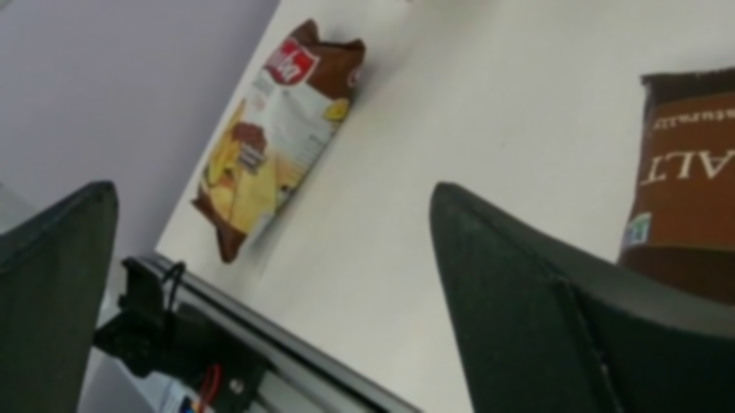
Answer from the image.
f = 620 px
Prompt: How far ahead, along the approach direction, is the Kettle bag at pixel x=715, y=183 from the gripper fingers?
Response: 9.3 cm.

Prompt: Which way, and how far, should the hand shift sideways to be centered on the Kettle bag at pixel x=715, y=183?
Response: Right by 22.3 cm.

